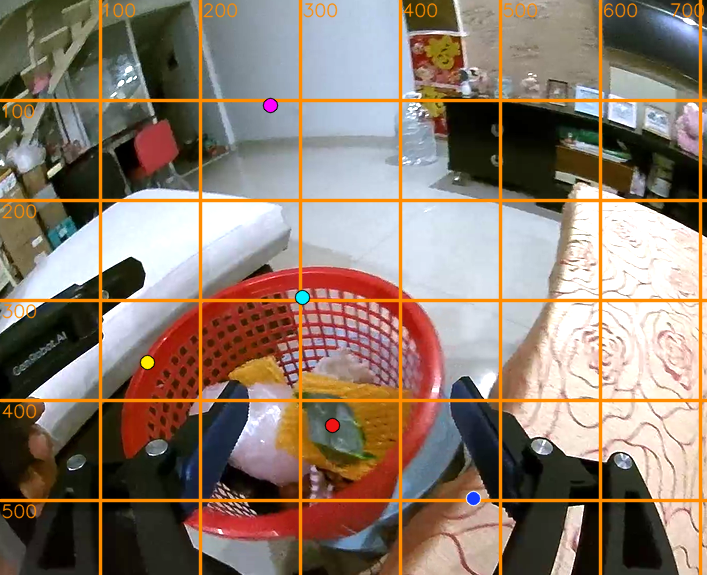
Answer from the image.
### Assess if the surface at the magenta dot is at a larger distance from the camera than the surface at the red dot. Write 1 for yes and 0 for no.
1

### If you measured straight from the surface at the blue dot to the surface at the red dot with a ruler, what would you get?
0.105m

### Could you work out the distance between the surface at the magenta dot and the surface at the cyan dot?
2.892m

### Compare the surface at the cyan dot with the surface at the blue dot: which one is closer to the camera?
The surface at the blue dot

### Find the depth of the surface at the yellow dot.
0.192m

